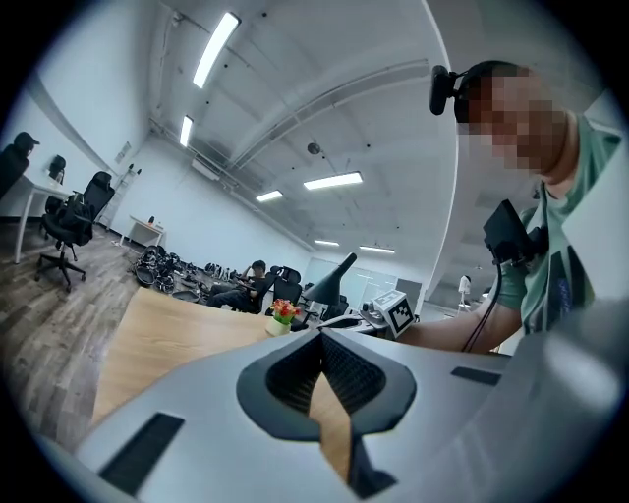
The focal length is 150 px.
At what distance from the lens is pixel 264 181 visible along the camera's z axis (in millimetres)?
4716

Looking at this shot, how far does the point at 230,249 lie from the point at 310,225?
360.9cm

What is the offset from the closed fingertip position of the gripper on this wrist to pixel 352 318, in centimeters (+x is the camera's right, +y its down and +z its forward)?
(7.0, 8.8, 20.1)

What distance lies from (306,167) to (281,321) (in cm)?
376.5

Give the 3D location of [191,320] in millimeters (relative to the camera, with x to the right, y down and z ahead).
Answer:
(-499, 260, 457)

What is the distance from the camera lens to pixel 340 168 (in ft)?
10.283

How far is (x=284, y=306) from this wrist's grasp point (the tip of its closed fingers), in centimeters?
66.8

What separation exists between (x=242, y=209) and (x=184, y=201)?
78.48 inches

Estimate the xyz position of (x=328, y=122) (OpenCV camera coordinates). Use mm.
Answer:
(201, -2329, 2085)

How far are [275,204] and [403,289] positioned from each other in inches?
225.47

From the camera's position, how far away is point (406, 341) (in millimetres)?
271

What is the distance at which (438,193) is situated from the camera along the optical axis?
8.305 ft

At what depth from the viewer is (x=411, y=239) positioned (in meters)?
4.777

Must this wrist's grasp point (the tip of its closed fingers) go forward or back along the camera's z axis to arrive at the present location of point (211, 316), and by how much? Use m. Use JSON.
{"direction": "forward", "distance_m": 0.472}

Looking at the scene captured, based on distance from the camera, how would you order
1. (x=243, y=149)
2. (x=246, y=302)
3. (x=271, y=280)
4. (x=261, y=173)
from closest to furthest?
(x=246, y=302)
(x=271, y=280)
(x=243, y=149)
(x=261, y=173)

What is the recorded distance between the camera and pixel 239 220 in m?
4.996

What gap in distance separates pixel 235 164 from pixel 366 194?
12.722ft

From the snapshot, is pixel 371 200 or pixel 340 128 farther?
pixel 371 200

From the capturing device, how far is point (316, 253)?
23.730 ft

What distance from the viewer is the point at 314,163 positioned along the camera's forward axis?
3.226 meters

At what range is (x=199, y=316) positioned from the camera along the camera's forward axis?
518mm

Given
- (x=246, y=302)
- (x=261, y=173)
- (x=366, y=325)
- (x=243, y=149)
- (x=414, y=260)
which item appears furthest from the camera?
(x=414, y=260)

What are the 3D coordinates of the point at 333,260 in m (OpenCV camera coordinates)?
(0.738, 0.250, 6.627)

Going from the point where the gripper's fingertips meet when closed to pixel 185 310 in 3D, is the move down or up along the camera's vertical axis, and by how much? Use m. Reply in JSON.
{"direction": "down", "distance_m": 0.186}

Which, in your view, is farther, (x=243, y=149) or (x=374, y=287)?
(x=374, y=287)

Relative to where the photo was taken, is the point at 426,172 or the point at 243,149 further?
the point at 243,149

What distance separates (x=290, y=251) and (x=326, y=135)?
5201 mm
